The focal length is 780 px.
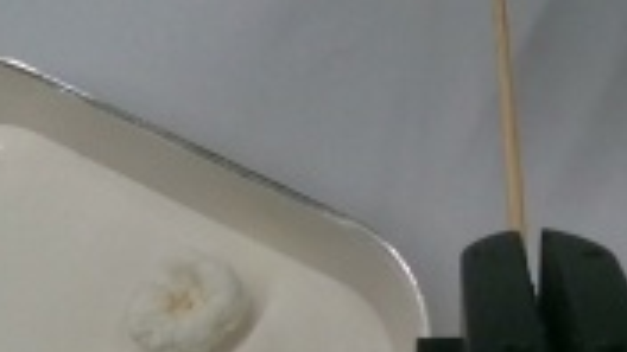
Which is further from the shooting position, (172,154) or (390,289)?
(172,154)

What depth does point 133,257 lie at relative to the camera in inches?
7.19

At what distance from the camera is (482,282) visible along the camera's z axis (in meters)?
0.088

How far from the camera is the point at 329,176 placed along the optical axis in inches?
7.36

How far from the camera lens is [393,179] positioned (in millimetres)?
183

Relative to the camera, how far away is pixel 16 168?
0.202 meters

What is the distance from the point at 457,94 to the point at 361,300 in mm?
59

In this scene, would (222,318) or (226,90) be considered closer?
(222,318)

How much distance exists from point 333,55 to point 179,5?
47mm

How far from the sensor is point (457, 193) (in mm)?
177

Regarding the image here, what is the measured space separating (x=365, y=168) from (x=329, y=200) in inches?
0.46

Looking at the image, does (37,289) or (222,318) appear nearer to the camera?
(222,318)

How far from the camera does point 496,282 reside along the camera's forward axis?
87 millimetres

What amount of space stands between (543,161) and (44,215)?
0.385 feet

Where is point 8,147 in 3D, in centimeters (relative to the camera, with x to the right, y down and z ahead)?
(-7.3, -0.6, 20.6)

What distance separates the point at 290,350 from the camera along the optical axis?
16.4 centimetres

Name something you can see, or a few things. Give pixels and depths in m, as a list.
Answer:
- thin wooden skewer [507, 76]: 0.188 m
- tray [226, 172]: 0.171 m

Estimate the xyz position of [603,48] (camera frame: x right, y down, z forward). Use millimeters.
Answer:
(73, -33, 190)
